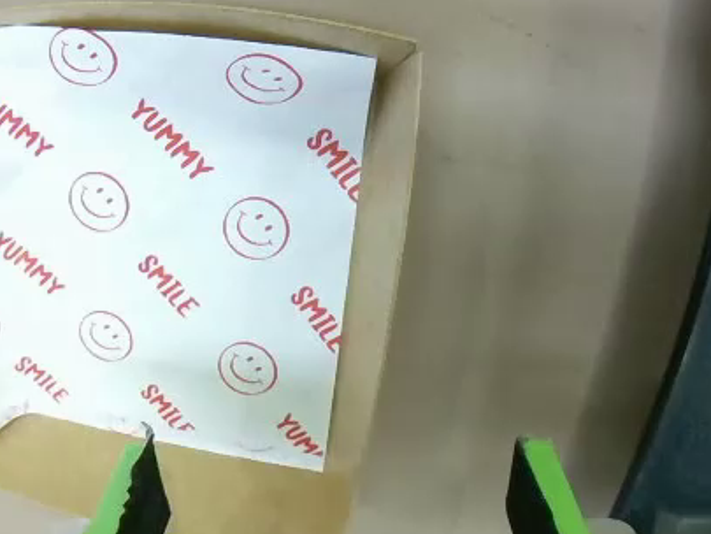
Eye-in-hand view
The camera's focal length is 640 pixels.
* **the surface at 509,180/the surface at 696,494 closer to camera:** the surface at 509,180
* **the surface at 367,238 depth estimate:** 6.4 in
* **the surface at 502,401 range from camera:** 7.1 in
* **3D dist the surface at 509,180 to the surface at 367,238:** 1.5 in
